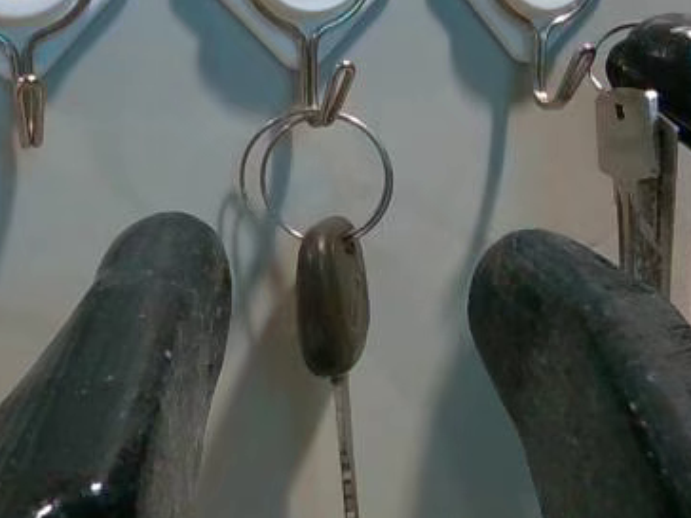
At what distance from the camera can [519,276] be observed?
9.7cm

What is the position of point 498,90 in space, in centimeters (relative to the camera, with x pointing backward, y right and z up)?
(-19.6, 3.9, 4.3)

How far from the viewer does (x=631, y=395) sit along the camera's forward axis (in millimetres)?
70

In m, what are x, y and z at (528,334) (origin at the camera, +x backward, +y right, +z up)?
(-0.091, 0.021, -0.008)

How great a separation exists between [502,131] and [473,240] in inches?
1.13

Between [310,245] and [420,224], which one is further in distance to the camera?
[420,224]

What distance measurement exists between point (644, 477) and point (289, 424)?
132 millimetres

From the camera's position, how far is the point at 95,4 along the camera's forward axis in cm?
14.7

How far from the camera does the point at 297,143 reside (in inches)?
6.94

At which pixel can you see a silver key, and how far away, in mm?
(636, 181), 174 mm

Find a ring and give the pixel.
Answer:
(388, 179)

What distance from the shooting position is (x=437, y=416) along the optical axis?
211 mm

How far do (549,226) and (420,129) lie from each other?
1.94 inches

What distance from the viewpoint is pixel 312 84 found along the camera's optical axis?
6.78 inches

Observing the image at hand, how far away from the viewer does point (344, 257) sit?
0.163 metres

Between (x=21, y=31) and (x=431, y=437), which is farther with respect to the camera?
(x=431, y=437)

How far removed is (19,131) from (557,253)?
0.354 feet

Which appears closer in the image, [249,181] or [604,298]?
[604,298]

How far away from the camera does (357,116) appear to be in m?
0.181
